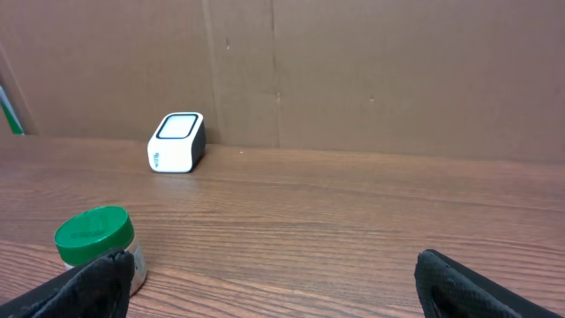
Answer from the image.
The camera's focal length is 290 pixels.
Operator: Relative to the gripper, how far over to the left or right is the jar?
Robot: left: 177 mm
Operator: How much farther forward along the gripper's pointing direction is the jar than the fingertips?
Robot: roughly 150 mm
